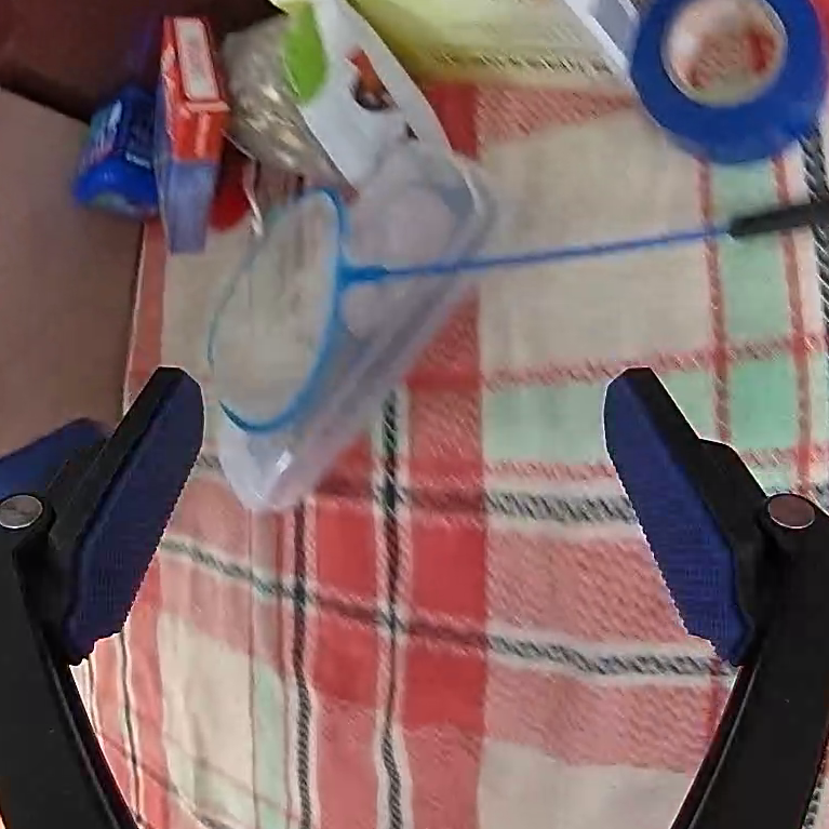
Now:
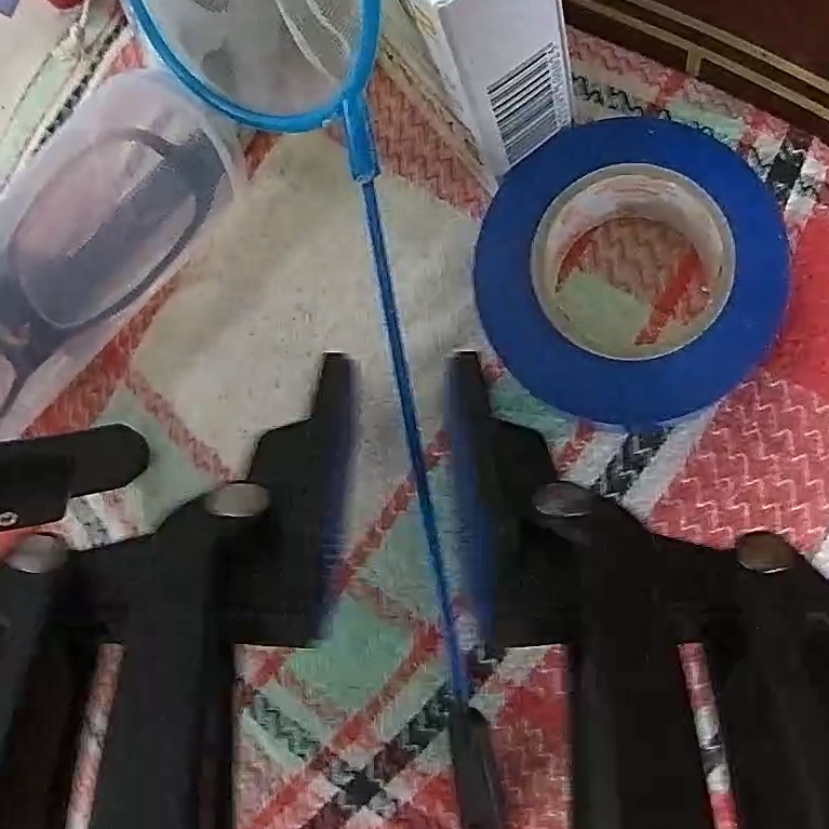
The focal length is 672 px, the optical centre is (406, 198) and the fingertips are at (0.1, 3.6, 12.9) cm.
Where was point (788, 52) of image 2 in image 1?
out of view
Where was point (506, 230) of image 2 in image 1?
[654, 87]
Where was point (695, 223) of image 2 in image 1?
[740, 14]
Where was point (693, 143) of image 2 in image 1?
out of view
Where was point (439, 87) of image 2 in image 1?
[566, 38]
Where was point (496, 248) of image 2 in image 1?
[657, 98]
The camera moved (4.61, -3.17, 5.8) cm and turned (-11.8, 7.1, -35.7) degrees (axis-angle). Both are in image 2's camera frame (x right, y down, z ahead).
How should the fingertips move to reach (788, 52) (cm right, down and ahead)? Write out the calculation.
Same point in image 1: out of view, so can't triangulate
Depth by eye ≈ 12.0 cm
Right of the camera ≈ 7.9 cm
Down from the camera ≈ -3.0 cm
From the fingertips = (right, down, depth) - fingertips = (7.9, -3.0, 12.0) - (0.1, 3.6, 12.9) = (7.8, -6.6, -0.9) cm
Between the fingers? no
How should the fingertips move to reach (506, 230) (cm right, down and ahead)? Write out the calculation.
Same point in image 1: (654, 87)
Lens distortion: small
Corrected for the turn = (654, 87) rotated by (11.8, -7.1, 35.7) degrees = (633, 98)
Shift in y = 98 - 230 = -132 px
Pixels from centre = 98 - 198 = -100 px
Depth = (focal length * move down - pixels from centre * move ahead) / shift = (672 * (-3.17) - (-100) * 5.8) / (-132) = (-2130.24 - (-580)) / (-132) = -1550.24 / (-132) = 11.7 cm
Right of the camera = (x - centre x) * depth / focal length = (506 - 406) * 11.7 / 672 = 1.7 cm
Down from the camera = (y - centre y) * depth / focal length = (230 - 198) * 11.7 / 672 = 0.6 cm
From the fingertips = (right, down, depth) - fingertips = (1.7, 0.6, 11.7) - (0.1, 3.6, 12.9) = (1.6, -3.0, -1.2) cm
Between the fingers? no
